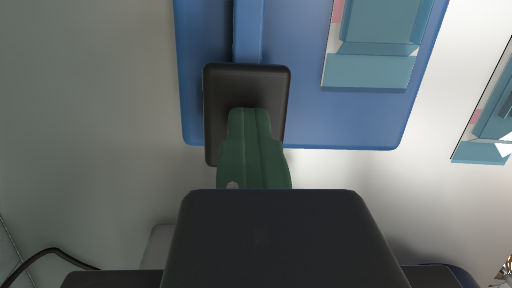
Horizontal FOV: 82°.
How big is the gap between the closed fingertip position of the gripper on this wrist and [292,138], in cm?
6.2

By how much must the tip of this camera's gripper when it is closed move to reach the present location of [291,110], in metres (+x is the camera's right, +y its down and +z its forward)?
(0.029, -0.011, 0.042)

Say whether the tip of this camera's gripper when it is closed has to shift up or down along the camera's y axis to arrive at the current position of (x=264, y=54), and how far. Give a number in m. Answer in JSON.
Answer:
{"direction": "up", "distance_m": 0.044}

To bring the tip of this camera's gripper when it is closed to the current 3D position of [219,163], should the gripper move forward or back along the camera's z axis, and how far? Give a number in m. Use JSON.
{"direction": "back", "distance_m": 0.054}

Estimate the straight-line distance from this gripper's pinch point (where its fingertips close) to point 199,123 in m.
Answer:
0.06

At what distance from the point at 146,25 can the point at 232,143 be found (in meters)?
0.15

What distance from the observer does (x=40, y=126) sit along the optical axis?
0.26 metres

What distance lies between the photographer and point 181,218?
45 millimetres

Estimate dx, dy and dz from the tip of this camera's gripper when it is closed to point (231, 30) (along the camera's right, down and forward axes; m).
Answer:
(-0.010, -0.056, 0.013)

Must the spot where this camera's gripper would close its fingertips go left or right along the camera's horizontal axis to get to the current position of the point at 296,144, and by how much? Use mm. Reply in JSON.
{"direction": "right", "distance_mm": 35}

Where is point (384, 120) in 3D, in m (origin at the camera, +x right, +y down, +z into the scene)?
(0.094, -0.017, 0.218)

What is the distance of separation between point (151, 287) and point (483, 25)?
0.29 m

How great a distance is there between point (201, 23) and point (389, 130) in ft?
0.50

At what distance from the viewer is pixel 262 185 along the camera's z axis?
10.4 cm

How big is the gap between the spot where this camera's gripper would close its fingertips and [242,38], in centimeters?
4.4

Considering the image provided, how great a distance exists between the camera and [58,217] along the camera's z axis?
31.2 cm

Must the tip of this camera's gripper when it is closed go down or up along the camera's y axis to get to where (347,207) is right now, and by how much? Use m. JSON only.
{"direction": "down", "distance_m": 0.023}

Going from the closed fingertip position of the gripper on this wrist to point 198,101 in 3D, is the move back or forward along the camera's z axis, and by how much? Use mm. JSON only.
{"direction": "forward", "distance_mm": 34}

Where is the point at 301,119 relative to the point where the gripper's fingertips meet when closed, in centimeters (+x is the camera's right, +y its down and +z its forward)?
(3.7, -0.5, 4.6)

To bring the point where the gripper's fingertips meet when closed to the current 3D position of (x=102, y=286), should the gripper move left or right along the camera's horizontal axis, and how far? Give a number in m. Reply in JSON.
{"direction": "left", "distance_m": 0.025}
